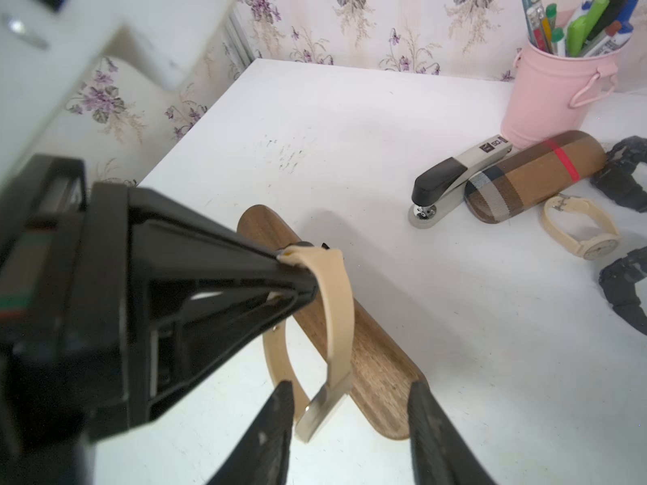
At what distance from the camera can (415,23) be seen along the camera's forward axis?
459mm

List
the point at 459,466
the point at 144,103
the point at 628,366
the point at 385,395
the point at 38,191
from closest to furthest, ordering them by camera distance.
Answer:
the point at 459,466, the point at 38,191, the point at 385,395, the point at 628,366, the point at 144,103

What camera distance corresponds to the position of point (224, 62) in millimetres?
690

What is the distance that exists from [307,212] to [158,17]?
348 millimetres

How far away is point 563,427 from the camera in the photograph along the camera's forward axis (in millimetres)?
212

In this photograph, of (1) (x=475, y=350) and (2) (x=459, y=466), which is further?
(1) (x=475, y=350)

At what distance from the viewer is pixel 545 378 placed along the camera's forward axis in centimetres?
23.0

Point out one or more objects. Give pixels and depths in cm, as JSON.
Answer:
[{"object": "tan watch", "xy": [340, 302], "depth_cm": 10.7}]

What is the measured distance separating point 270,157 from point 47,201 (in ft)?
1.366

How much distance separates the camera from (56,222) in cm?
8.0

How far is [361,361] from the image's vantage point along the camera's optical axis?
0.206m

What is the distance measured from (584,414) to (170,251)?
32.2cm

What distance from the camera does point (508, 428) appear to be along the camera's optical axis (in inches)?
8.76

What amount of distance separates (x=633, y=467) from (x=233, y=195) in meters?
0.529

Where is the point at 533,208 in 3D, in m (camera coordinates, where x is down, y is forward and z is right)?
(-0.038, 0.306, 0.253)

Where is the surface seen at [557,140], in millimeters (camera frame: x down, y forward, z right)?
(-112, 295, 273)

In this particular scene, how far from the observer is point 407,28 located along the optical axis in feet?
1.542

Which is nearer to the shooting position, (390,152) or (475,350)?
(475,350)
